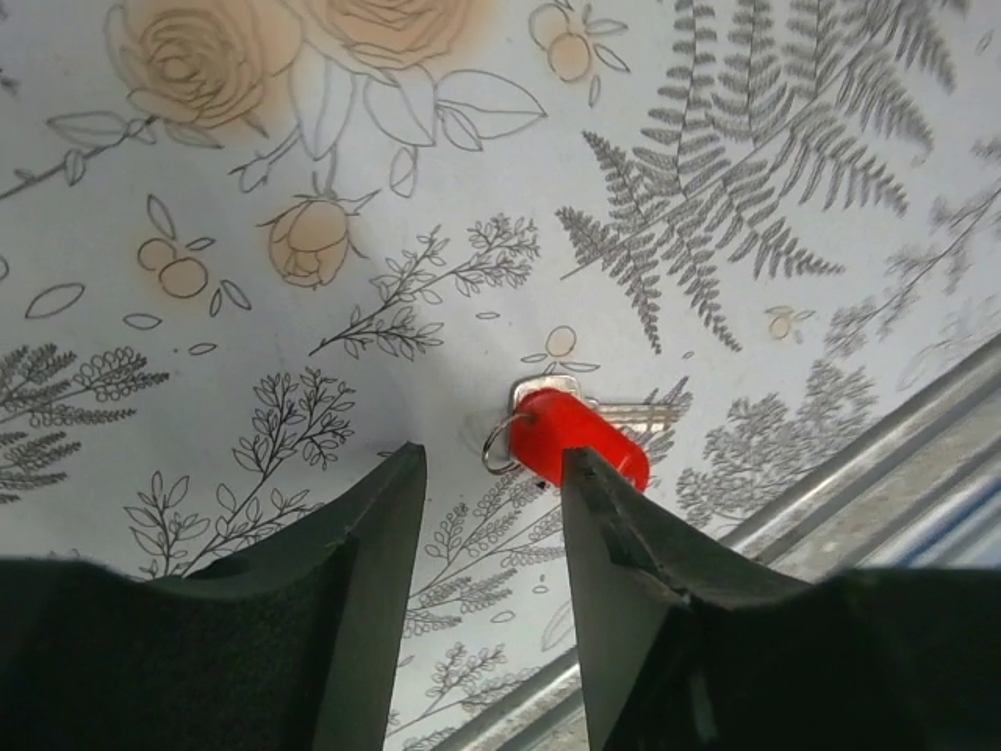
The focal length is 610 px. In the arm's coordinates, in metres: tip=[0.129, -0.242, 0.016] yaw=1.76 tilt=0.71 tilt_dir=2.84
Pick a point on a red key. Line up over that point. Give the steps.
Red key: pixel (557, 423)
Going straight down, the gripper lands at: (477, 448)
Error right in the image: about 0.019 m
Error up in the image: about 0.008 m
Image right, in the arm's axes = (cos(yaw), sin(yaw)) = (cos(1.76), sin(1.76)) = (-0.188, 0.982)
Image up, in the arm's axes = (-sin(yaw), cos(yaw)) = (-0.982, -0.188)
Move = error right * image right + error up * image up = 0.019 * (-0.188, 0.982) + 0.008 * (-0.982, -0.188) = (-0.011, 0.017) m
Target = tip + move = (0.129, -0.242) + (-0.011, 0.017) = (0.118, -0.225) m
Length of the move = sqrt((-0.011)^2 + 0.017^2) = 0.02025 m
Lined up before the move (within 0.02 m)? 0.02025 >= 0.02, so no
